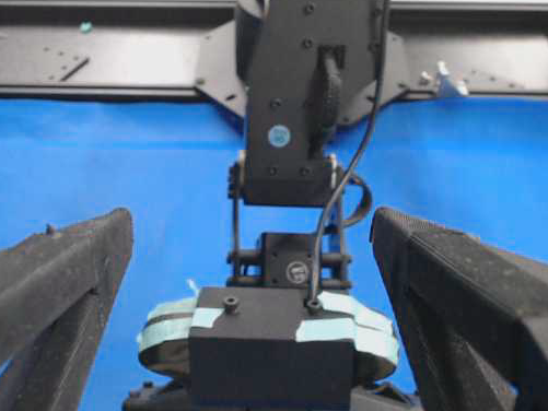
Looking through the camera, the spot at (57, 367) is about 0.130 m away.
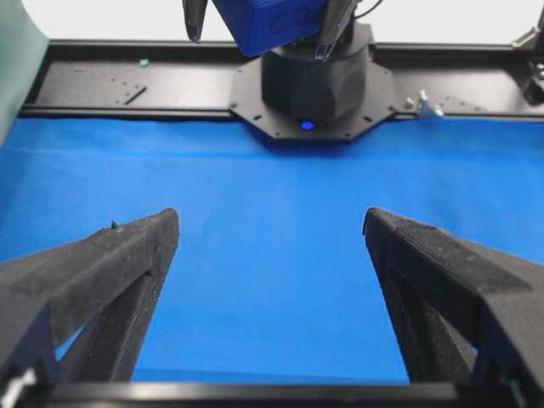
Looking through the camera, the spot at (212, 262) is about 0.501 m away.
